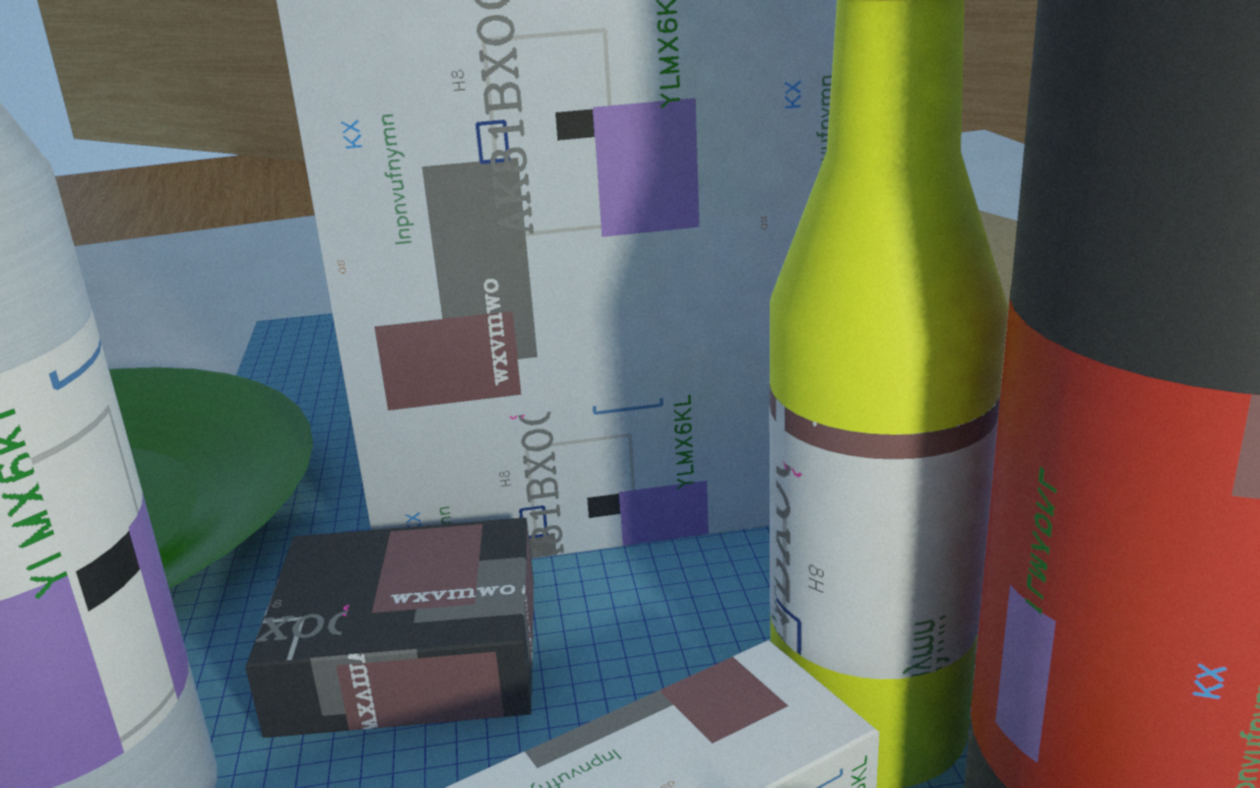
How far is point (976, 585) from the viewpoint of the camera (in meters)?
0.313

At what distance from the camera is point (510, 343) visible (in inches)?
15.98

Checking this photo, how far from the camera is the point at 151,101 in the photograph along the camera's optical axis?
474.3 centimetres

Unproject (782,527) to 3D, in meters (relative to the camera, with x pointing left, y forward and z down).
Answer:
(-0.042, 0.313, 0.036)

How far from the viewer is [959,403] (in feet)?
0.914

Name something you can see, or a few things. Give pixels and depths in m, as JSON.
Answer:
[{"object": "box", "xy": [397, 629], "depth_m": 0.361}]

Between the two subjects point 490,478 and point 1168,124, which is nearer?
point 1168,124

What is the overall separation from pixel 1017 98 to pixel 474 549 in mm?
3024

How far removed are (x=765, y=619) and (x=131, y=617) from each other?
208mm

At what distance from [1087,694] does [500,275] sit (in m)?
0.232

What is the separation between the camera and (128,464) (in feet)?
0.980

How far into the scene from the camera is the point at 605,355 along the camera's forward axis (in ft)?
1.358

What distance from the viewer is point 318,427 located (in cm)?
56.0

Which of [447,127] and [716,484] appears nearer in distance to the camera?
[447,127]

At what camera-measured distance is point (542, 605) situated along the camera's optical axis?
1.371ft

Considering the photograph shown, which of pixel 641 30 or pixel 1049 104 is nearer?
pixel 1049 104

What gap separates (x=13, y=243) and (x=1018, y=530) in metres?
0.229

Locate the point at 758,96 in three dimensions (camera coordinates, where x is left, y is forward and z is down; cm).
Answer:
(-4.3, 38.3, -10.0)
